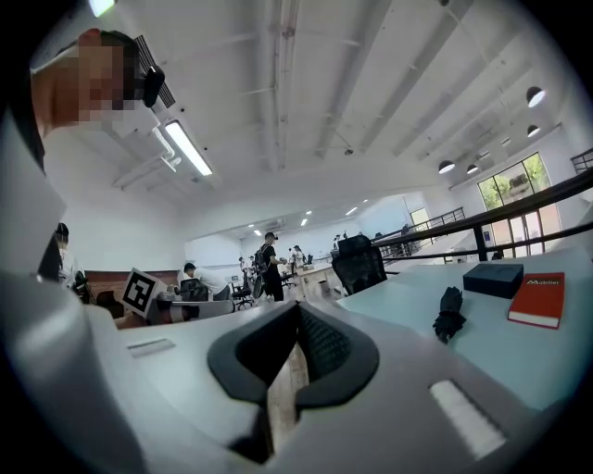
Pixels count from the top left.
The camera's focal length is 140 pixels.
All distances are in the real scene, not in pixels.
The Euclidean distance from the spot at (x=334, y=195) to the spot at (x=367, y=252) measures two hundred fifty-seven centimetres.
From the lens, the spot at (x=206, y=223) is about three hundred nine centimetres away.
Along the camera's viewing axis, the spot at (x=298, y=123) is two hundred thirty-eight centimetres out.
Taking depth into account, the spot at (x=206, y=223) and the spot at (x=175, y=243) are eighty-nine centimetres apart.
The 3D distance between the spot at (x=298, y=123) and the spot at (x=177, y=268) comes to four hundred seven centimetres.
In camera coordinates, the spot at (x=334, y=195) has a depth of three hundred fifty-five centimetres.
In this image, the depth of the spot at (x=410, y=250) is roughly three hundred seventy-two centimetres.
